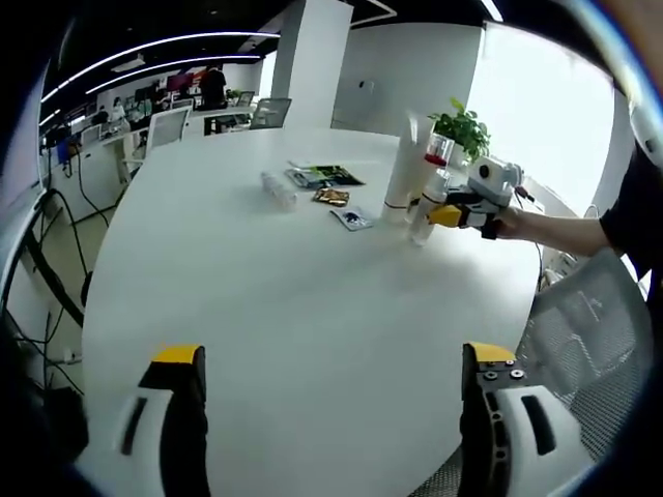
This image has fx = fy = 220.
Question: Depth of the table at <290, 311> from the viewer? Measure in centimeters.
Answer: 20.4 centimeters

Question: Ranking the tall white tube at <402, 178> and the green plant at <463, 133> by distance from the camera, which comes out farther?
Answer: the green plant

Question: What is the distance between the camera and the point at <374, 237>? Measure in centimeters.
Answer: 32.2 centimeters

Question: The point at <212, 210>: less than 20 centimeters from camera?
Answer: no

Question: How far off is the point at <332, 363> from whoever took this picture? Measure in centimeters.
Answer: 16.8 centimeters

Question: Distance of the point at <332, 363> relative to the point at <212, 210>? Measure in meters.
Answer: 0.296 meters

